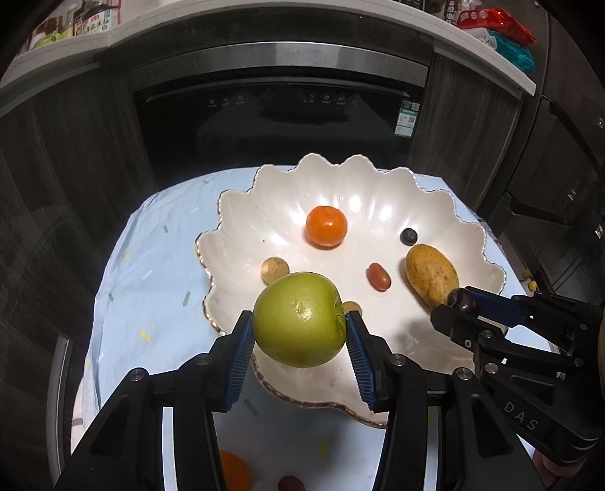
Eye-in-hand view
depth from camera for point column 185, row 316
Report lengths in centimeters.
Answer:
19.4 centimetres
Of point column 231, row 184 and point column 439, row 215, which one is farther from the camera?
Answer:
Point column 231, row 184
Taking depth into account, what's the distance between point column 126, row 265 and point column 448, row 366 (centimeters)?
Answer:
33.9 centimetres
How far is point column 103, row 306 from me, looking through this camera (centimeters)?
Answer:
18.0 centimetres
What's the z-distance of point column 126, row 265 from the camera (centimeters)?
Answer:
21.9 centimetres
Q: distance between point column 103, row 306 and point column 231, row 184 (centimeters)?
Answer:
24.7 centimetres
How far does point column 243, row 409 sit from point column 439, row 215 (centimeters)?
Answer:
28.7 centimetres
